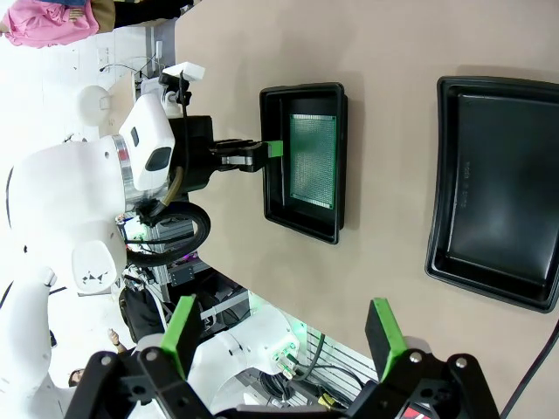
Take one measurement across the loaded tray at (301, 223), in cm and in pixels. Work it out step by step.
Physical span ≈ 19.2 cm
Edge pixels: (303, 84), (303, 233)
Span in pixels = 233 - 84 = 149 px
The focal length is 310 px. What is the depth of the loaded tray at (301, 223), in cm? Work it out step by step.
Depth = focal length × physical span / span in pixels = 310 × 19.2 / 149 = 39.9 cm
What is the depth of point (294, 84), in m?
0.394
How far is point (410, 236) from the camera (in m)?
0.325
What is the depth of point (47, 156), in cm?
22.9
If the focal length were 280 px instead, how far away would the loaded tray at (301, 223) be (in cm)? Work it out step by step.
Depth = focal length × physical span / span in pixels = 280 × 19.2 / 149 = 36.1 cm
